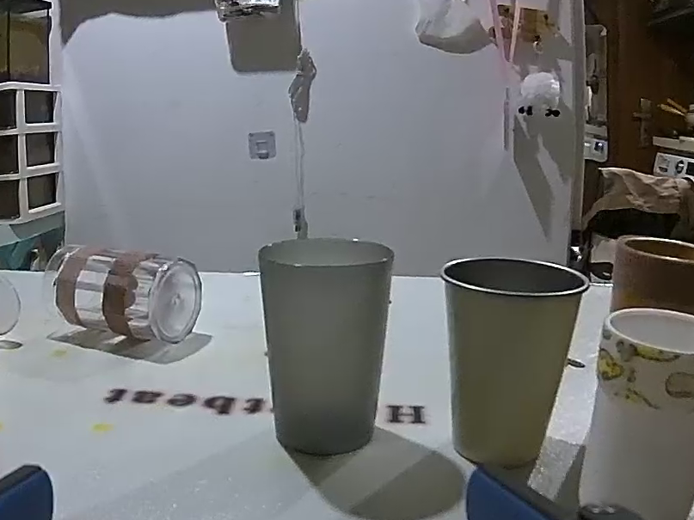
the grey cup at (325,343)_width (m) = 0.066
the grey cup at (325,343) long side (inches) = 5.1
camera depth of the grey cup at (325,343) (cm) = 34.4
